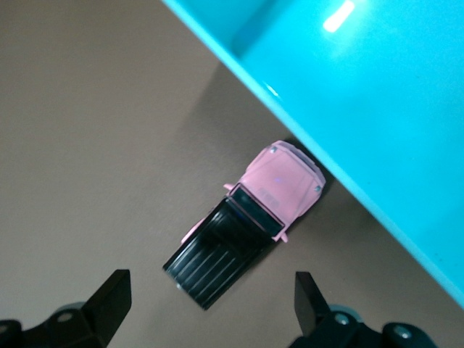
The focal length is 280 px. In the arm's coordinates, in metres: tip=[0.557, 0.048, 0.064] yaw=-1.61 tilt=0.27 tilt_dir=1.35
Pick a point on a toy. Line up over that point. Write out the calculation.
Toy: pixel (251, 222)
Spot straight below the gripper: (226, 262)
Offset right in the image ~ 0.017 m
Offset up in the image ~ 0.027 m
Image right, in the arm's axes = (cos(yaw), sin(yaw)) = (cos(-1.61), sin(-1.61)) = (-0.039, -0.999)
Image up, in the arm's axes = (-sin(yaw), cos(yaw)) = (0.999, -0.039)
Move = offset right * image right + offset up * image up = 0.017 * (-0.039, -0.999) + 0.027 * (0.999, -0.039) = (0.026, -0.018) m
Target = tip + move = (0.557, 0.048) + (0.026, -0.018) = (0.583, 0.030) m
Length of the move = sqrt(0.026**2 + (-0.018)**2) = 0.032 m
Lined up already (within 0.02 m)? 0.032 >= 0.02, so no
